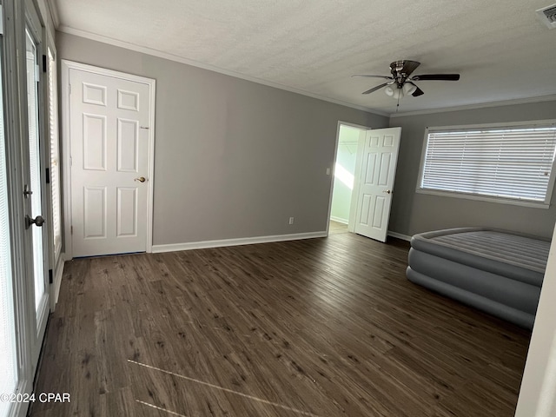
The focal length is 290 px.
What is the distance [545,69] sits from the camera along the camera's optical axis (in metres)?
3.10

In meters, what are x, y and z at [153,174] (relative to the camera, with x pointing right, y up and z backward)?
(-1.59, 0.44, -3.64)

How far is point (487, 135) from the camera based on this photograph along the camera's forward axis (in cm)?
464

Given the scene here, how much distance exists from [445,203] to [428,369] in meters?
3.91

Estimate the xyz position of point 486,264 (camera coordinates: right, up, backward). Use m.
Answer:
(2.03, -0.55, -2.79)

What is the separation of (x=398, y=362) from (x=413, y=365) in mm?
100

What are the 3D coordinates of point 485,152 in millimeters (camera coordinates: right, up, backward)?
(3392, 917, -4676)

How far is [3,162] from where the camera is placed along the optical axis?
1.13 meters

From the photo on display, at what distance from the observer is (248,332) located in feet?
7.29

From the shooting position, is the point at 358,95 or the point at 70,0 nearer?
the point at 70,0

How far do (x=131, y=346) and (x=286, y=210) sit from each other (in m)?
3.32

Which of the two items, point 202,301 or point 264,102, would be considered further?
point 264,102

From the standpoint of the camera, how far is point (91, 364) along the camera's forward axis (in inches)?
69.1

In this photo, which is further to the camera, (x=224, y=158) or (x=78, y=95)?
(x=224, y=158)

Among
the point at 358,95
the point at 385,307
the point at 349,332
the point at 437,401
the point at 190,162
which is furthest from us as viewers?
the point at 358,95

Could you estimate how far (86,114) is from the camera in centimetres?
318

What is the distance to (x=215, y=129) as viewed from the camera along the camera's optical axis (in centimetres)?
400

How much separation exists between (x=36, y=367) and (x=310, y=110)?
4.55 meters

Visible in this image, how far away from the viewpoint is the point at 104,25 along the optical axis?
2852 millimetres

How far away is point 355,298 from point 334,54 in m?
2.59

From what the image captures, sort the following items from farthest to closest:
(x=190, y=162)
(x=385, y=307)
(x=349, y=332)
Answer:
(x=190, y=162), (x=385, y=307), (x=349, y=332)

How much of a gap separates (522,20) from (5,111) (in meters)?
3.28

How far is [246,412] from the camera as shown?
4.96 ft
